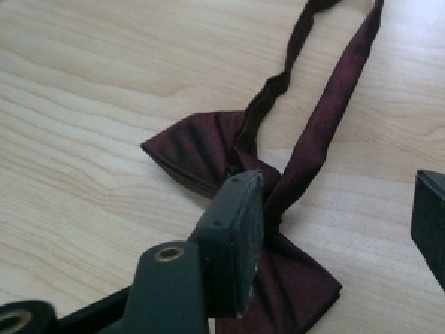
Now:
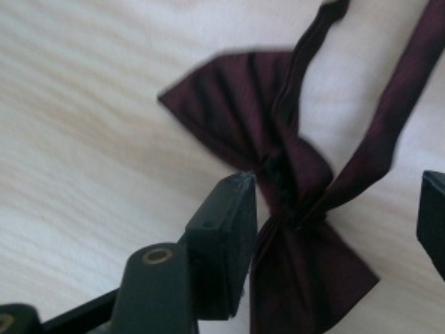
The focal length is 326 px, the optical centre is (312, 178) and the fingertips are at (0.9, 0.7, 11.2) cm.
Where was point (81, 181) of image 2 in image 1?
[65, 228]
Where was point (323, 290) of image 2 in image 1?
[286, 303]
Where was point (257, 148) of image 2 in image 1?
[221, 177]
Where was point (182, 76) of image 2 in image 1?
[162, 130]
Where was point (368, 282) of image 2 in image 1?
[331, 289]
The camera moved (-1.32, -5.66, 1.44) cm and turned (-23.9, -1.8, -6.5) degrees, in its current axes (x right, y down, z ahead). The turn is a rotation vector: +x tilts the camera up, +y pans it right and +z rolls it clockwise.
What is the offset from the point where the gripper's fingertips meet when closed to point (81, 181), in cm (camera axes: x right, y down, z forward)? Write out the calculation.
In image 1: (65, 228)
Lens distortion: small
With the camera's turn undone = (65, 228) rotated by (23.9, 1.8, 6.5) degrees = (75, 61)
Parallax in y = 61 - 181 = -120 px
Pixels from centre = 61 - 178 = -117 px
Depth = (focal length * move down - pixels from centre * move ahead) / parallax = (326 * (-5.66) - (-117) * 1.44) / (-120) = (-1845.16 - (-168.48)) / (-120) = -1676.68 / (-120) = 14.0 cm
Right of the camera ~ -10.1 cm
Down from the camera ~ 0.1 cm
From the fingertips = (right, down, depth) - fingertips = (-10.1, 0.1, 14.0) - (0.9, 0.7, 11.2) = (-11.0, -0.6, 2.8) cm
Between the fingers? no
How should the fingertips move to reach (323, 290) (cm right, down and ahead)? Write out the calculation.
In image 1: (286, 303)
Lens distortion: small
With the camera's turn undone = (286, 303) rotated by (23.9, 1.8, 6.5) degrees = (292, 159)
Parallax in y = 159 - 290 = -131 px
Pixels from centre = 159 - 178 = -19 px
Depth = (focal length * move down - pixels from centre * move ahead) / parallax = (326 * (-5.66) - (-19) * 1.44) / (-131) = (-1845.16 - (-27.36)) / (-131) = -1817.8 / (-131) = 13.9 cm
Right of the camera = (x - centre x) * depth / focal length = (323 - 312) * 13.9 / 326 = 0.5 cm
Down from the camera = (y - centre y) * depth / focal length = (290 - 178) * 13.9 / 326 = 4.8 cm
From the fingertips = (right, down, depth) - fingertips = (0.5, 4.8, 13.9) - (0.9, 0.7, 11.2) = (-0.4, 4.1, 2.7) cm
Between the fingers? no
